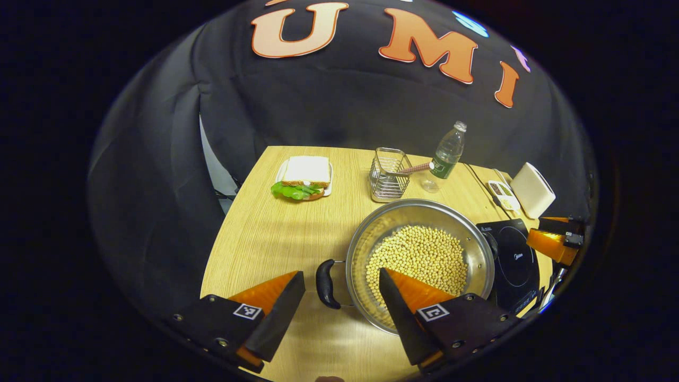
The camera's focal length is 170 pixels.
Operator: Estimate the camera's range to the spot at <221, 100>. I need it in centimetres. Number only.
Robot: 40
Operator: Estimate the camera's range to the spot at <377, 192>. I need it in centimetres. Number only.
Robot: 36
Operator: Estimate the camera's range to the spot at <433, 187>. I need it in centimetres. Number only.
Robot: 39
Operator: Estimate the camera's range to the spot at <310, 87>. I need it in centimetres. Number only.
Robot: 42
Operator: Estimate the camera's range to the spot at <412, 93>. I need it in centimetres. Number only.
Robot: 41
Operator: Estimate the camera's range to the spot at <242, 96>. I need it in centimetres. Number only.
Robot: 45
